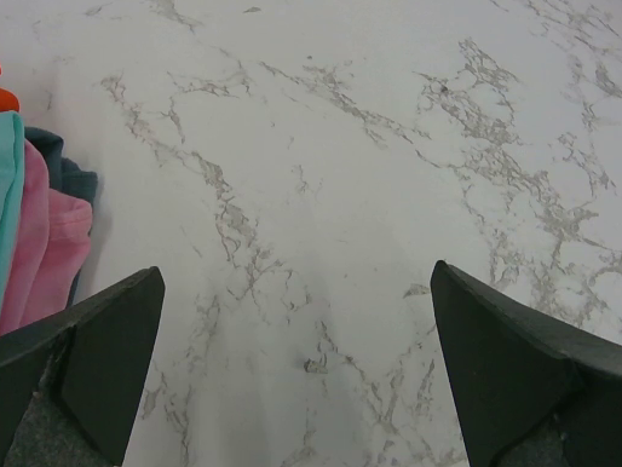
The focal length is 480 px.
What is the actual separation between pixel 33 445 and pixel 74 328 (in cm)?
2.3

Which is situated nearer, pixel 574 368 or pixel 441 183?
pixel 574 368

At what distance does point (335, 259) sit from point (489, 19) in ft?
0.735

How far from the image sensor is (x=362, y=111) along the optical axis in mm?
287

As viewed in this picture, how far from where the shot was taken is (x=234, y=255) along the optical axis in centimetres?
23.7

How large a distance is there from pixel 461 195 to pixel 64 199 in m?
0.202

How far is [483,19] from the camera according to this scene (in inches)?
13.21

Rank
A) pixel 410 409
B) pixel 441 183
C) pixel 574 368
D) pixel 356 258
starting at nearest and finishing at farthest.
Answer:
1. pixel 574 368
2. pixel 410 409
3. pixel 356 258
4. pixel 441 183

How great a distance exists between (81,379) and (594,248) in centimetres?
25.0

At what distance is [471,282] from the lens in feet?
0.413

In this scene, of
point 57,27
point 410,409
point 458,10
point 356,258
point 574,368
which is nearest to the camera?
point 574,368

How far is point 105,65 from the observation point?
0.968ft

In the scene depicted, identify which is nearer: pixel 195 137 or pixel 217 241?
pixel 217 241

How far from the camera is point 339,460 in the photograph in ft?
0.641

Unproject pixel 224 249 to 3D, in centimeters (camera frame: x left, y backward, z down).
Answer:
(4.3, -23.8, 0.8)

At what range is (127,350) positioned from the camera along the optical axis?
11.8cm

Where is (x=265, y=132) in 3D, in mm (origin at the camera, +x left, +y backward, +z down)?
(27, -275, -59)

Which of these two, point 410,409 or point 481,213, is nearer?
point 410,409

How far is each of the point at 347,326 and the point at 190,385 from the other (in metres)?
0.075

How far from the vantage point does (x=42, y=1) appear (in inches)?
12.68

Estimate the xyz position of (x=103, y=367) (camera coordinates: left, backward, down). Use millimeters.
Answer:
(46, -105, 30)

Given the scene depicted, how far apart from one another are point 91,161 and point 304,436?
18.2cm

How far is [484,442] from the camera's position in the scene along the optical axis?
4.34 inches
